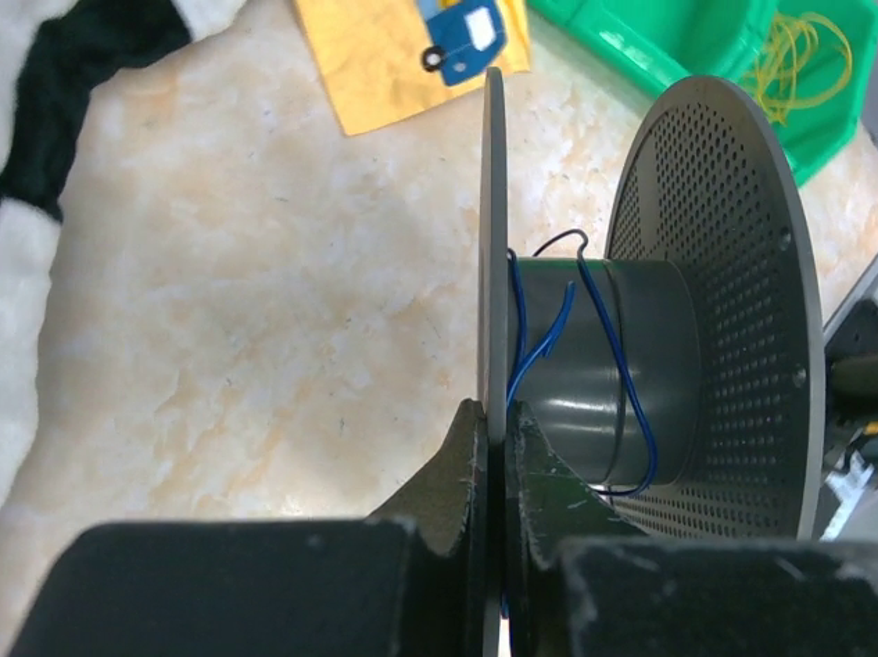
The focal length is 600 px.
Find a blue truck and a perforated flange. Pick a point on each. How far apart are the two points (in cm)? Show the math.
Blue truck: pixel (463, 33), depth ≈ 38.8 cm
Perforated flange: pixel (709, 215), depth ≈ 16.6 cm
Gap in the image plane ≈ 18.2 cm
Depth gap = 38.8 - 16.6 = 22.2 cm
Straight-line distance = √(gap in the image plane² + depth gap²) = √(18.2² + 22.2²) = 28.7 cm
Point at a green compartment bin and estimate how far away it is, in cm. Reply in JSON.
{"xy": [669, 27], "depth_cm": 52.1}
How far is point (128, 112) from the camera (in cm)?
34.2
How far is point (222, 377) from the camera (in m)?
0.346
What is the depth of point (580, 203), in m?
0.462
